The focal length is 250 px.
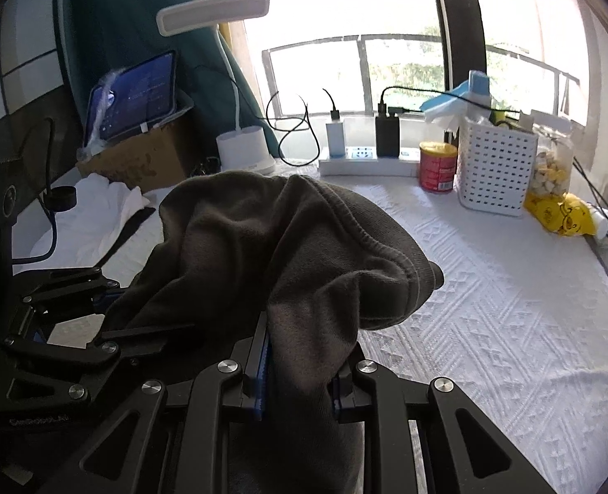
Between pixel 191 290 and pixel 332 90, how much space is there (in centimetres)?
196.3

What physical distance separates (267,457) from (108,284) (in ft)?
0.43

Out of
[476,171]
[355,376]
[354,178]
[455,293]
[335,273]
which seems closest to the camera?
[355,376]

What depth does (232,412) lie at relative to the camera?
63mm

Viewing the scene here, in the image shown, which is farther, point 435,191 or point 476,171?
point 435,191

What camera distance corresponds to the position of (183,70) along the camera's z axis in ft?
1.19

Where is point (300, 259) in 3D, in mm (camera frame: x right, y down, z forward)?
(-2, 6, 116)

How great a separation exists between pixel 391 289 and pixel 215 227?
0.283 feet

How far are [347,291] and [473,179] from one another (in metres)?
0.27

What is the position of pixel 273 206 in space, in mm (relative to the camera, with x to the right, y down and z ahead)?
(-16, -22, 136)

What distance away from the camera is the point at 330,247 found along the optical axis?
4.65 inches

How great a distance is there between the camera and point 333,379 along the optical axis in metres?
0.08

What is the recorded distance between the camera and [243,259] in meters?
0.12

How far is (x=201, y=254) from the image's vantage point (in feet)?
0.37

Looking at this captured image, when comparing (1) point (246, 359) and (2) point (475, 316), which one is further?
(2) point (475, 316)

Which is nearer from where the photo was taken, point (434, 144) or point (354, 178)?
point (434, 144)

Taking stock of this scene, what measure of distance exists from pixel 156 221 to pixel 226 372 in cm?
37.1

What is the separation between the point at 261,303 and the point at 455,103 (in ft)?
1.10

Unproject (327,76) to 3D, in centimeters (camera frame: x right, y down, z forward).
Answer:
(18.5, -125.3, 156.7)

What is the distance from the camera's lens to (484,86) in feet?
0.69

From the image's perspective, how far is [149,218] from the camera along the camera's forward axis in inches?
14.75

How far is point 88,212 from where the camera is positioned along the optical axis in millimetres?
337

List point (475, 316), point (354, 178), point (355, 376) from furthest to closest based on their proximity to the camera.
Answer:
1. point (354, 178)
2. point (475, 316)
3. point (355, 376)
